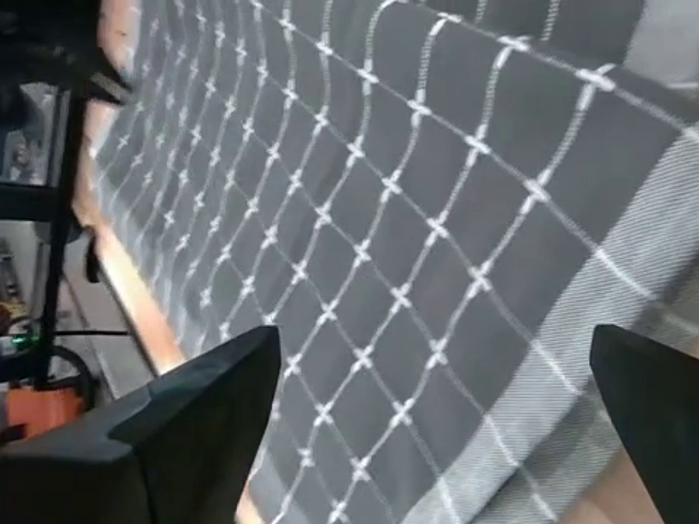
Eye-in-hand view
The gripper tips — how far from the grey cloth at [402, 183]?
[a] 0.22 metres [b] 0.10 metres [c] 0.05 metres [d] 0.48 metres
b
